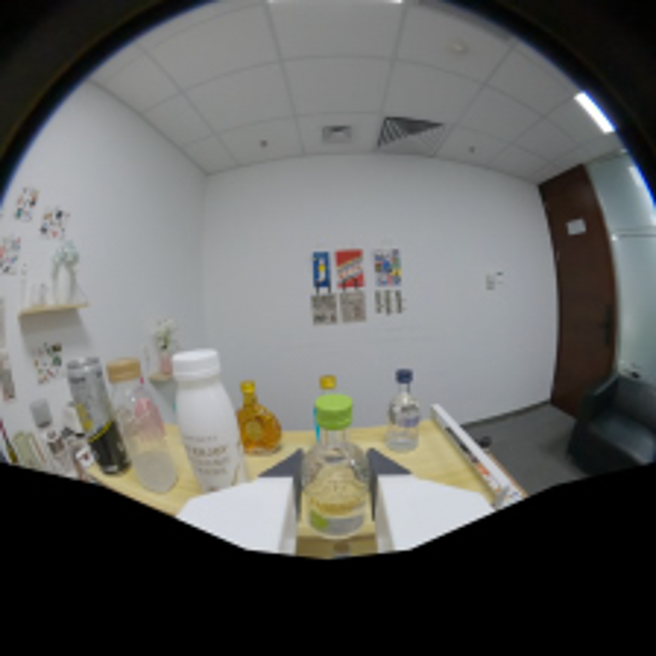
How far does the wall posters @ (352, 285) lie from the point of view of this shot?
That's 1960 millimetres.
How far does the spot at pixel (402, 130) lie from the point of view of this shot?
That's 1462 millimetres.
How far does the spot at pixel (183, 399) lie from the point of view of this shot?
That's 167 millimetres.
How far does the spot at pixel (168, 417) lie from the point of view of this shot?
That's 1320 millimetres.
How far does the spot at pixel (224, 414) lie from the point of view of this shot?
That's 178 millimetres.
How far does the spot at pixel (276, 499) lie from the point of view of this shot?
That's 76 millimetres.
